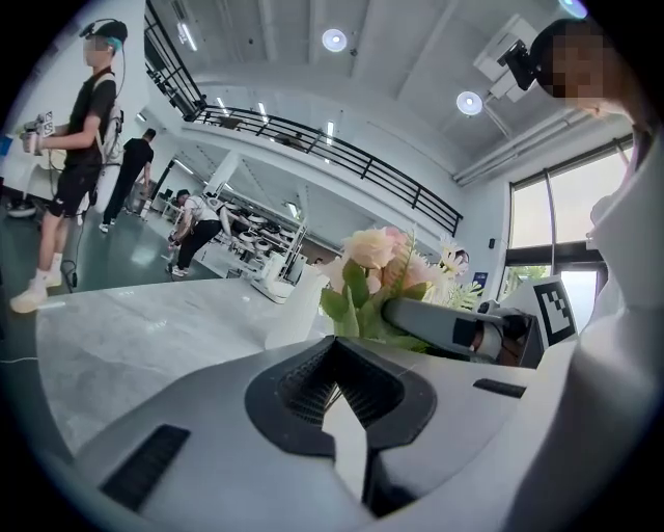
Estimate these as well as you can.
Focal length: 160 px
From the camera's point of view, is the flowers located at column 374, row 260 more than 1ft away? Answer yes or no. No
Which has the lower depth value, the vase located at column 296, row 312 or the spot at column 301, row 150? vase located at column 296, row 312
Length of the straight line joining the vase located at column 296, row 312 and the spot at column 379, row 198, in feet? Digits only. 9.9
